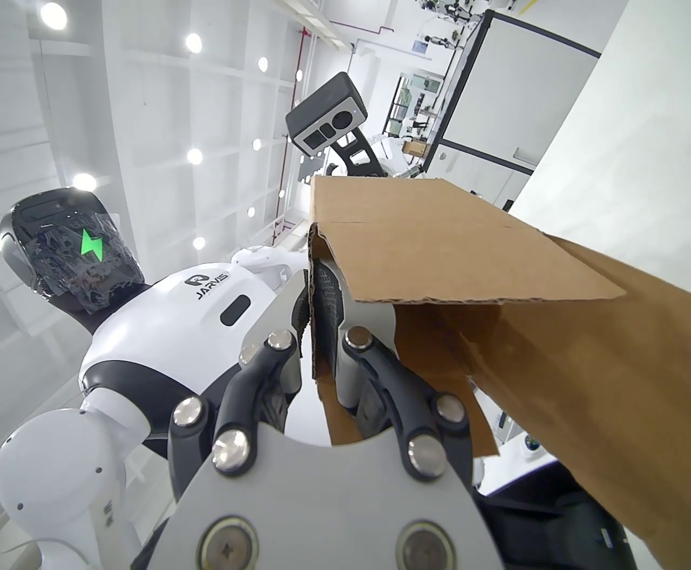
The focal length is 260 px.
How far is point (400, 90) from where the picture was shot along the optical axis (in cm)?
600.8

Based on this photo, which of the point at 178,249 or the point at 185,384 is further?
the point at 178,249

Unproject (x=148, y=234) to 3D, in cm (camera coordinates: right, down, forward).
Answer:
(-283.9, -62.1, 391.1)

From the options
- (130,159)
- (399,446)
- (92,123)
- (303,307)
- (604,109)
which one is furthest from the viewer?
(130,159)

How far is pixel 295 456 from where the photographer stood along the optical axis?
0.058 m

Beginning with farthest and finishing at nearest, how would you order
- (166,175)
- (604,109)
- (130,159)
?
(166,175) → (130,159) → (604,109)

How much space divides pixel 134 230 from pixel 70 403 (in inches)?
97.82

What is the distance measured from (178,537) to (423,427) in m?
0.055

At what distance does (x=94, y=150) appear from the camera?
10.224 feet

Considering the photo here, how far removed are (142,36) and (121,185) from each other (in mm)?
1895

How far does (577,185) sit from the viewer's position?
0.430 m

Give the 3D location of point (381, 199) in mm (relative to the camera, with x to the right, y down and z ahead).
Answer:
(20, -33, 111)

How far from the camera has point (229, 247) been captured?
18.810 feet

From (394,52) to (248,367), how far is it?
25.499 feet

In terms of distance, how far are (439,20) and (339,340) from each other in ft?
24.271

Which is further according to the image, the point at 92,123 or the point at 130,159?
the point at 130,159

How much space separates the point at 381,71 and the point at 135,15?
16.600 ft

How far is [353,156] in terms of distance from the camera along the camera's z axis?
0.303 metres

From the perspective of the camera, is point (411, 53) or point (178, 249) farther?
point (411, 53)

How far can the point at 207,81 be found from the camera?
4.068 meters

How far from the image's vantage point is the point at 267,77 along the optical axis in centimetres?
530.5

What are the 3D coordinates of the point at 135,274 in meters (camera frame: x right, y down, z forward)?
(-0.367, -0.002, 0.473)

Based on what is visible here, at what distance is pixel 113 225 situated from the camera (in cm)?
47.0
